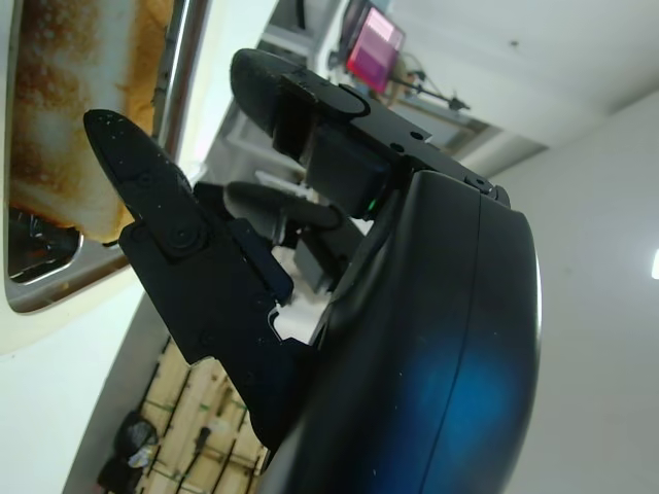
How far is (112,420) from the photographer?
2673 mm

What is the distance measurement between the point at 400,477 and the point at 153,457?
3.853 meters

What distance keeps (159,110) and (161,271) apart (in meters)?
0.118

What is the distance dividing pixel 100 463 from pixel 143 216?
390.2 cm

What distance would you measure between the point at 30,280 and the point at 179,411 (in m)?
3.447

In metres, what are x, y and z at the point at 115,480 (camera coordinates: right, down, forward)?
(-1.915, 2.215, 2.835)

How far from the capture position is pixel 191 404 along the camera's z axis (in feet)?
9.502

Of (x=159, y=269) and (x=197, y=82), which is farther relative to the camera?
(x=197, y=82)

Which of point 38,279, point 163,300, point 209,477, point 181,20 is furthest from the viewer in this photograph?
point 209,477

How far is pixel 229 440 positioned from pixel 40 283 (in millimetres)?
3603

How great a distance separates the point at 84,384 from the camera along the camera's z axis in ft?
1.595

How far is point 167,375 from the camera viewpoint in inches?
117.88

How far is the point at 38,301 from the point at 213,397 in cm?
328.7

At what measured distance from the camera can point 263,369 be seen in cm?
6.9

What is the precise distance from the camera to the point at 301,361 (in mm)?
69

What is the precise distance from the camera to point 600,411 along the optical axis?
2304mm

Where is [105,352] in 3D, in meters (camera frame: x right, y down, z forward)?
(-0.361, 0.183, 0.517)

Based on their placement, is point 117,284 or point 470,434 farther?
point 117,284

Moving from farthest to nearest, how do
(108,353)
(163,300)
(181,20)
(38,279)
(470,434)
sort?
(108,353)
(181,20)
(38,279)
(163,300)
(470,434)

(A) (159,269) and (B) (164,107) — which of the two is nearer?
(A) (159,269)

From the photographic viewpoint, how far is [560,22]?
2.528m

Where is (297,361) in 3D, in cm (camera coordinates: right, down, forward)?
(-0.5, 2.7, 7.0)

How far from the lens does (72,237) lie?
0.126m
